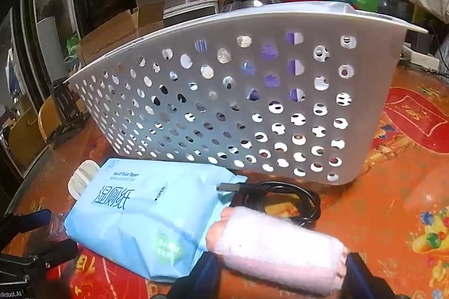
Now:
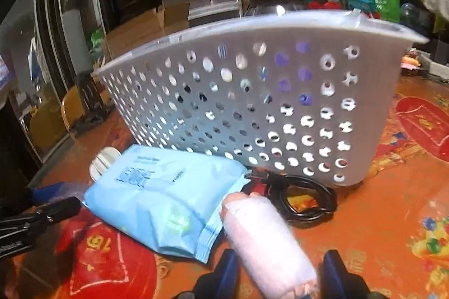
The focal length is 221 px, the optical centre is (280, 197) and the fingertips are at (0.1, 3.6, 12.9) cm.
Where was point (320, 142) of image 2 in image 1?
[312, 140]
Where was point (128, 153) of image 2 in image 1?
[104, 170]
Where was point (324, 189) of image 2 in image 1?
[306, 193]
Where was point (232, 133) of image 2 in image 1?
[215, 136]
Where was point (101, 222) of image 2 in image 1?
[84, 246]
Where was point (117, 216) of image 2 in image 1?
[101, 243]
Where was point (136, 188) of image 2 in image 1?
[116, 211]
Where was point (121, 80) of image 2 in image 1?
[94, 86]
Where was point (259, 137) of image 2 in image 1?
[244, 138]
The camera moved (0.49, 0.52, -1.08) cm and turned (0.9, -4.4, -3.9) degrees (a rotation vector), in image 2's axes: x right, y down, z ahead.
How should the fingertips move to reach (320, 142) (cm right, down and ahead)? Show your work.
Match in image 1: (312, 140)
Lens distortion: small
With the camera's turn undone = (312, 140) rotated by (-0.9, 4.4, 3.9) degrees = (333, 146)
Parallax in x = 333 - 320 = 13 px
Pixels from centre = 333 - 280 = 53 px
Depth = (focal length * move right - pixels from centre * move ahead) / parallax = (221 * 0.49 - 53 * (-1.08)) / 13 = (108.29 - (-57.24)) / 13 = 165.53 / 13 = 12.7 cm
Right of the camera: about 2.4 cm
Down from the camera: about -3.3 cm
Offset = (right, down, depth) - fingertips = (2.4, -3.3, 12.7) - (0.1, 3.6, 12.9) = (2.3, -6.9, -0.2) cm
Between the fingers? no
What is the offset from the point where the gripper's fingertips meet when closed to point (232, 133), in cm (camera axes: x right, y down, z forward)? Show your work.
Match in image 1: (215, 136)
Lens distortion: small
With the camera's turn undone = (215, 136) rotated by (-0.9, 4.4, 3.9) degrees = (237, 137)
Parallax in x = 237 - 232 = 5 px, too small to triangulate
Estimated depth: about 15.3 cm
Right of the camera: about -3.5 cm
Down from the camera: about -4.6 cm
Offset = (right, down, depth) - fingertips = (-3.5, -4.6, 15.3) - (0.1, 3.6, 12.9) = (-3.6, -8.2, 2.4) cm
Between the fingers? no
